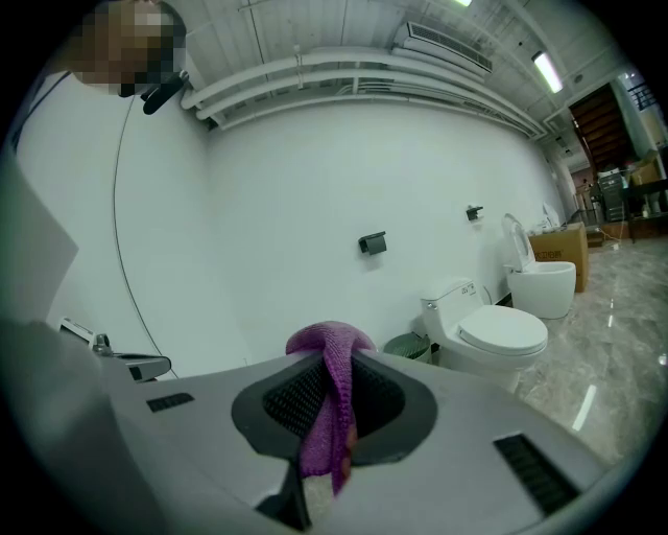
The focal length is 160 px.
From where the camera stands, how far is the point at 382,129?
3.851 ft

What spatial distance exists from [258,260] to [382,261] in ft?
3.013

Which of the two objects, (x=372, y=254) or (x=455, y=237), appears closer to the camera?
(x=372, y=254)

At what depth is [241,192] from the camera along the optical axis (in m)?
1.076

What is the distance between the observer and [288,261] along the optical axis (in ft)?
3.605

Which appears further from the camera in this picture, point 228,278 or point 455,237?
point 455,237

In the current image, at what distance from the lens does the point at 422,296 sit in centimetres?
96.7

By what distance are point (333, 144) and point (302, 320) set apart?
144.4 cm

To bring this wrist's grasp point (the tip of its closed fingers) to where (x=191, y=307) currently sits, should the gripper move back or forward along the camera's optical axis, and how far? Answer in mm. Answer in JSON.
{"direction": "forward", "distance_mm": 564}

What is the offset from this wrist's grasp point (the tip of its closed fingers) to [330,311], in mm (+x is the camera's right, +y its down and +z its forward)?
(-33, 262, 1008)

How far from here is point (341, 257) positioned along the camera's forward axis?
112.7 centimetres

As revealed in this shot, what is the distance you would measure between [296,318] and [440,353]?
1.084 metres

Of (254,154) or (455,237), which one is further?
(455,237)

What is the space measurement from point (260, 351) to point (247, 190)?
1266 mm

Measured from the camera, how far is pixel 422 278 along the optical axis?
117.3 cm

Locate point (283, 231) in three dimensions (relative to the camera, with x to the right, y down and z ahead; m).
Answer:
(-0.383, -0.269, 1.099)

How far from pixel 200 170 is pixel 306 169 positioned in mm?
914

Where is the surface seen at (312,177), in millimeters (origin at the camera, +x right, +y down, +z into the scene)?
(-181, -711, 1119)

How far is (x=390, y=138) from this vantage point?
117.7 centimetres

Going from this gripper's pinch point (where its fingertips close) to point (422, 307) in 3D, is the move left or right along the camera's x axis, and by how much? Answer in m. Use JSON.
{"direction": "right", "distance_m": 0.588}

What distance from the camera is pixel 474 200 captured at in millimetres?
1238

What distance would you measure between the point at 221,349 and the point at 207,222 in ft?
3.034

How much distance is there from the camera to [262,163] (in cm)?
109.1

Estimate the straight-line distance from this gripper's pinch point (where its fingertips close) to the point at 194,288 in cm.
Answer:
103.3

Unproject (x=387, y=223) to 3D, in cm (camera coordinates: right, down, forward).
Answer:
(40.0, -35.0, 115.7)
